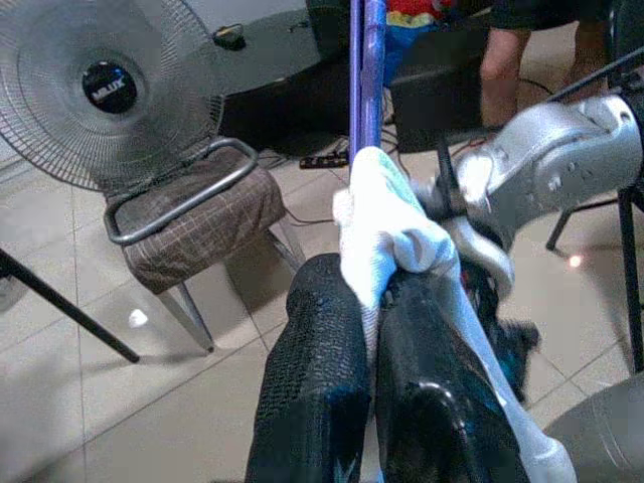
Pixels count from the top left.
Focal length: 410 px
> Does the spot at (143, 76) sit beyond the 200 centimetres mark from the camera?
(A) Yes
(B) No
(B) No
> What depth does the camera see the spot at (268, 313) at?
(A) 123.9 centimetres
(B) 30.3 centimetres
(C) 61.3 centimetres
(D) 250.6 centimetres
(A) 123.9 centimetres
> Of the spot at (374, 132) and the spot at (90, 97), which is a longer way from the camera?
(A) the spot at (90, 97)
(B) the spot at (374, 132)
(A) the spot at (90, 97)
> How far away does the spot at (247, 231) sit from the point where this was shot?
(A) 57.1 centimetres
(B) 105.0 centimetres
(B) 105.0 centimetres
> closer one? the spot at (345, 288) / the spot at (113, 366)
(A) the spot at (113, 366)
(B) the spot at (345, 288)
(B) the spot at (345, 288)
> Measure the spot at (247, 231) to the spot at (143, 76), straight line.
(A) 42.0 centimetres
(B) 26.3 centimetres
(A) 42.0 centimetres
